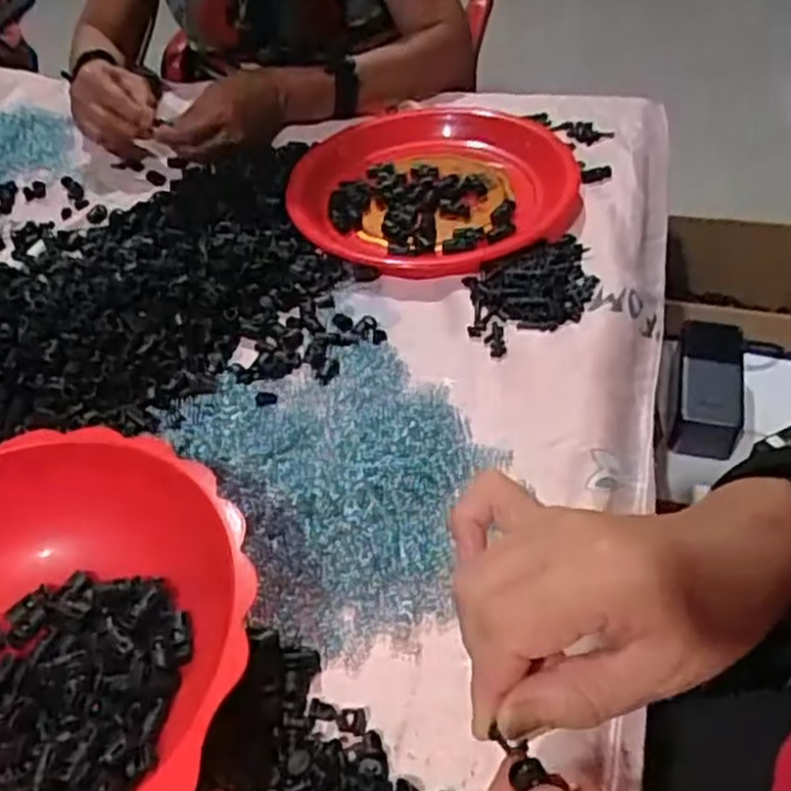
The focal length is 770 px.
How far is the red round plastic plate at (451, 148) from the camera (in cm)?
73.1
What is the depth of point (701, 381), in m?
0.690
